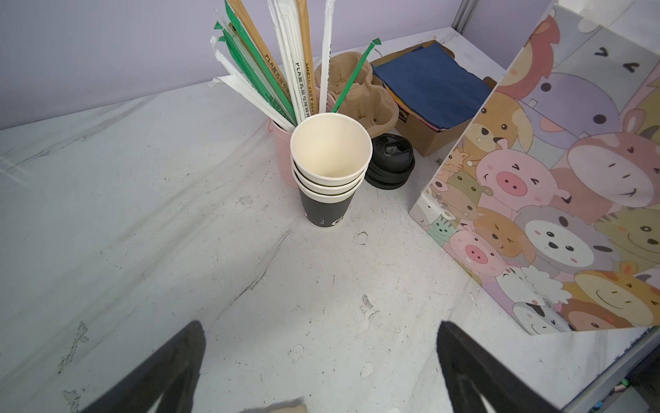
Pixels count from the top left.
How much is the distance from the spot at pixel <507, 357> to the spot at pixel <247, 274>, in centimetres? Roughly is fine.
Straight line: 34 centimetres.
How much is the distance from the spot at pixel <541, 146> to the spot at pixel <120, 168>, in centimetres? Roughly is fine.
Straight line: 56 centimetres.
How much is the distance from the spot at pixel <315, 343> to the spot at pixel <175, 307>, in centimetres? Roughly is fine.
Straight line: 18 centimetres.
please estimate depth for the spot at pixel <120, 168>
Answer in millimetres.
I'd say 391 millimetres.
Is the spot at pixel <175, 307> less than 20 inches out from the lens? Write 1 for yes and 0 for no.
1
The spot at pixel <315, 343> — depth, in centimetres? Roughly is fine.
Approximately 28 centimetres.
